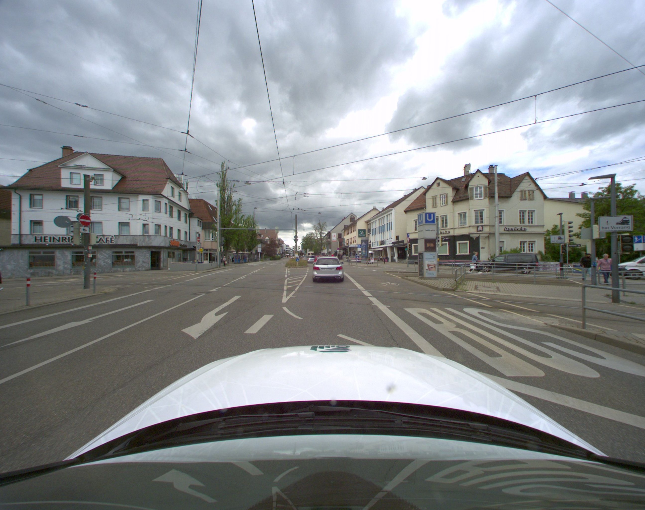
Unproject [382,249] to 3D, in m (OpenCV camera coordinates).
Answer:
(11.24, -0.80, 49.24)

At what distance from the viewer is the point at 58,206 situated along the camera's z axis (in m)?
27.9

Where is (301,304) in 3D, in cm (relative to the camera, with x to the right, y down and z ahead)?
(-83, 162, 784)

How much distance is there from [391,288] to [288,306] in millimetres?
5589

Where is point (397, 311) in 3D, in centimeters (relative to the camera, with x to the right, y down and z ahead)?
(198, 161, 683)

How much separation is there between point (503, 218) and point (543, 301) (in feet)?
92.7

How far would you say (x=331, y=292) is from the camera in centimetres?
1042

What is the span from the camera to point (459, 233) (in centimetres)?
3263

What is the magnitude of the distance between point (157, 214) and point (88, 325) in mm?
29588

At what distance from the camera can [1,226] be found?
32087 millimetres

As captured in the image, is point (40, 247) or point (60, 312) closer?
point (60, 312)

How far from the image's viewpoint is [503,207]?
101ft

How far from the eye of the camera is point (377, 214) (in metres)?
62.8

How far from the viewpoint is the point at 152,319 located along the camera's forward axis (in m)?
6.31

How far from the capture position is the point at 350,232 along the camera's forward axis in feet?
227

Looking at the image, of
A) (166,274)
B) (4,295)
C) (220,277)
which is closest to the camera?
(4,295)

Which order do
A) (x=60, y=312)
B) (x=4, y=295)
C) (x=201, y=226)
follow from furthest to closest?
(x=201, y=226), (x=4, y=295), (x=60, y=312)

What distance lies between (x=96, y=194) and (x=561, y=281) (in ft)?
144

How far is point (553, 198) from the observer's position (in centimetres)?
3876

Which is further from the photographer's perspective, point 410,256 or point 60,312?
point 410,256

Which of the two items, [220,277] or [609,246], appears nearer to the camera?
[220,277]

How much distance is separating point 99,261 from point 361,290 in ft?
110

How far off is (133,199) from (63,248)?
9085 mm
